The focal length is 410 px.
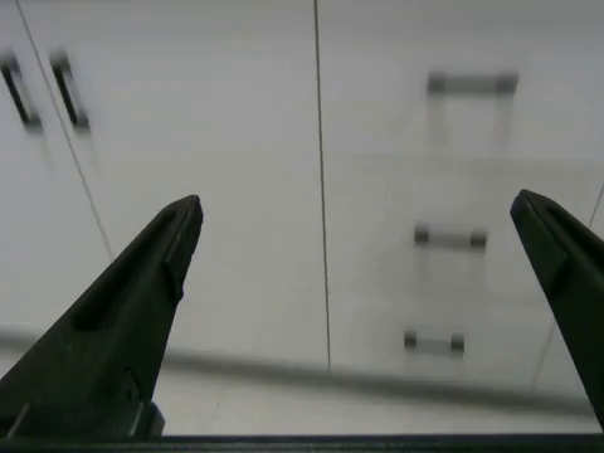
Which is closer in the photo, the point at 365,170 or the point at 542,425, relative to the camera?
the point at 365,170

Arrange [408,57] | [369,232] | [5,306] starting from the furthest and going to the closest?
1. [5,306]
2. [369,232]
3. [408,57]

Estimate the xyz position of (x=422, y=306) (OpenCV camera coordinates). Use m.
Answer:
(0.197, 0.131, 0.654)

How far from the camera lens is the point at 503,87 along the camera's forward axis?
0.47 meters

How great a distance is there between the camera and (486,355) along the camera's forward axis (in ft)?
2.24

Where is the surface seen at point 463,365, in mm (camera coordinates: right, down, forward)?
(288, 248, 703)

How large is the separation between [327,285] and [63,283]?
0.51 meters

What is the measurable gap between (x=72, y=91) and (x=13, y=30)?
98mm

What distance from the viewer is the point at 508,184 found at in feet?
1.73

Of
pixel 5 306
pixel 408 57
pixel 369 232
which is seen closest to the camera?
pixel 408 57

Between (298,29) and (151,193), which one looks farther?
(151,193)

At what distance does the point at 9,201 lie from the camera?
2.395ft

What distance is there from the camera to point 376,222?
1.953ft

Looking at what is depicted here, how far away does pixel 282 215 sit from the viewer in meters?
0.62

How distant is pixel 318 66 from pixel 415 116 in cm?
13.7

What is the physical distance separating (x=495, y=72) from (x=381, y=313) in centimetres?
40.1

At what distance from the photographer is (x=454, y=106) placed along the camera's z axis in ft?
1.63

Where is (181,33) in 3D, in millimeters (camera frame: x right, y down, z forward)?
(-149, -242, 527)

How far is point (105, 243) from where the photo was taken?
28.75 inches

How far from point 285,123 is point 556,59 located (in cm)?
33.6

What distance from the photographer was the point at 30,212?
0.73 metres

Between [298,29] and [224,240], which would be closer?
[298,29]

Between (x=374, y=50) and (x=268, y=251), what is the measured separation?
33.5cm
